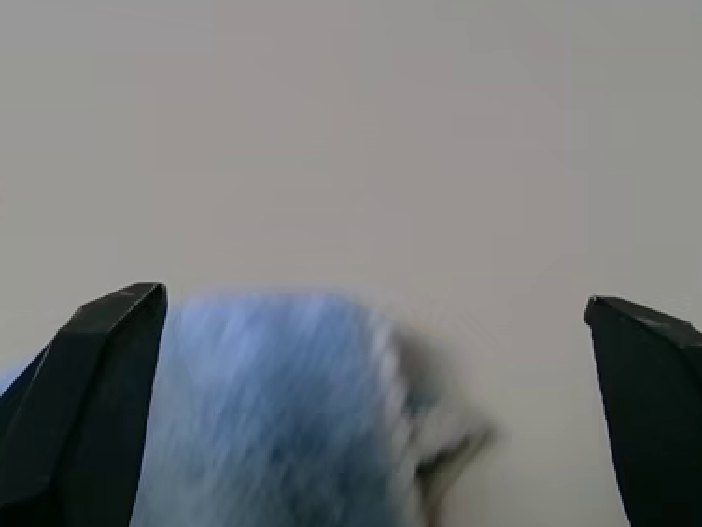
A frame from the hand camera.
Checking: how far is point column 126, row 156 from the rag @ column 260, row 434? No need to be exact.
15 centimeters.
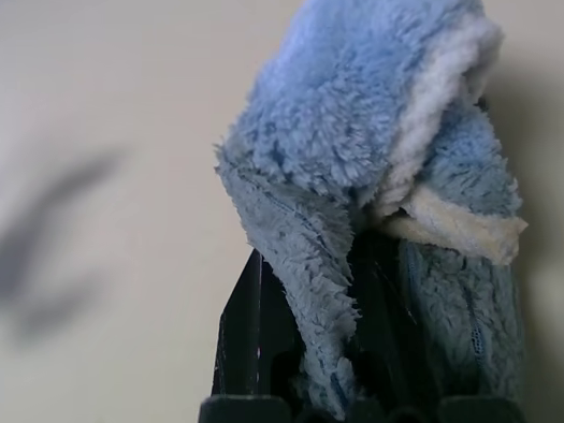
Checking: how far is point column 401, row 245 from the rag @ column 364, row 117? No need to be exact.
3 centimeters.
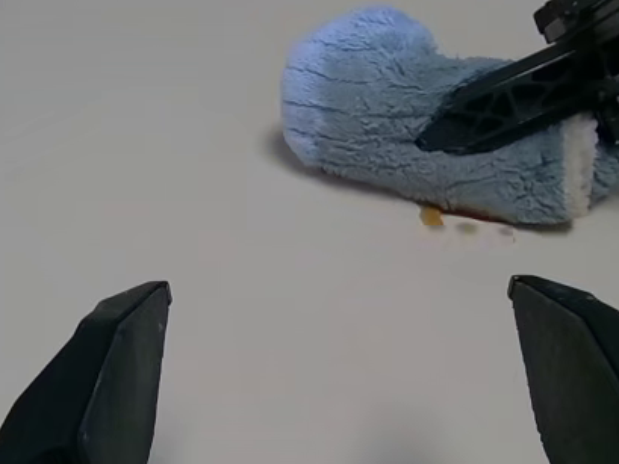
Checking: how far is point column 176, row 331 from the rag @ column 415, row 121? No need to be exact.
14 centimeters.
